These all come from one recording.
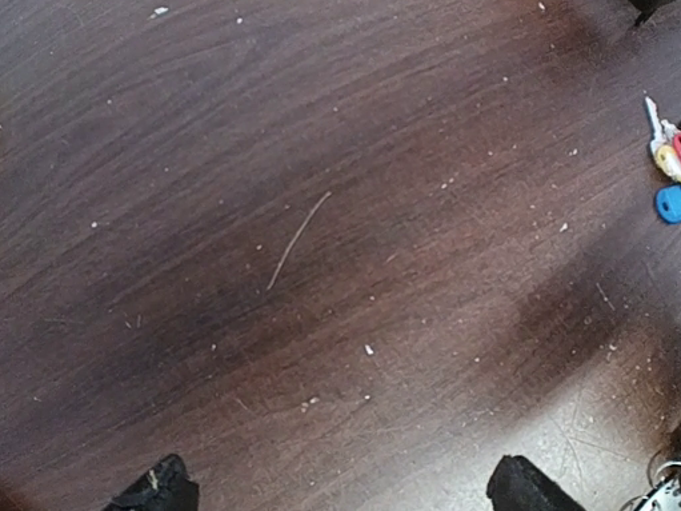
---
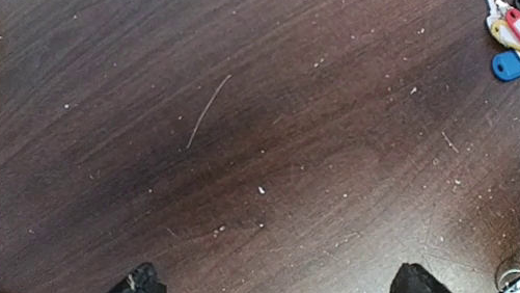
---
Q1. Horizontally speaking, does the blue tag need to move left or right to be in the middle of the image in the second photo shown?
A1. left

